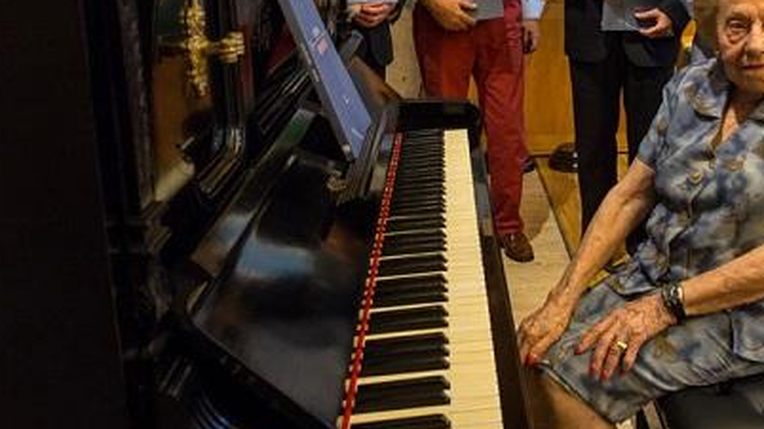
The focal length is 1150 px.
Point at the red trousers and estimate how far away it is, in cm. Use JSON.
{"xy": [493, 88], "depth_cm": 380.3}
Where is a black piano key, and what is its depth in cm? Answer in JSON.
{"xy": [398, 426], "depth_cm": 129.3}
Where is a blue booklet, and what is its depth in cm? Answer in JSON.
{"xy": [324, 63], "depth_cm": 173.7}
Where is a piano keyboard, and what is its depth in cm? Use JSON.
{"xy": [428, 308], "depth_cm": 154.2}
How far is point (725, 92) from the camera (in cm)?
217.2
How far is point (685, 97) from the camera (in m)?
2.209
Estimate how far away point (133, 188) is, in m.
1.124
